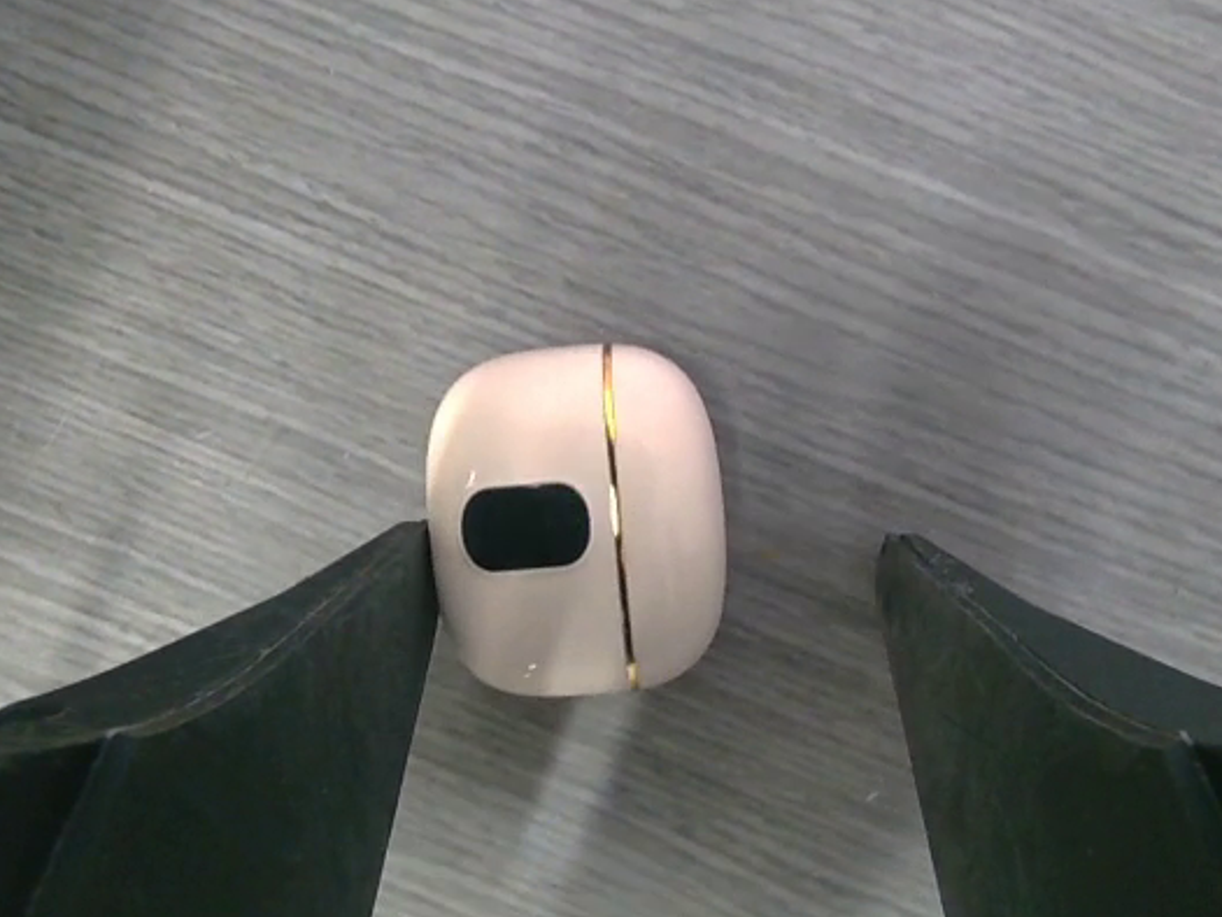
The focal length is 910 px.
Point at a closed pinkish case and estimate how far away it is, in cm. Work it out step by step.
Location: (580, 517)
Opposite edges: (558, 347), (596, 692)
Span in the image = sqrt((596 - 558)**2 + (692 - 347)**2) = 347 px
Physical span ~ 5.4 cm
Distance from the camera = focal length * physical span / span in the image = 910 * 5.4 / 347 = 14.2 cm
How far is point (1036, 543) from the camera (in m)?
0.153
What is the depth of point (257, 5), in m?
0.160
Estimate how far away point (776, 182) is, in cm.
15.6
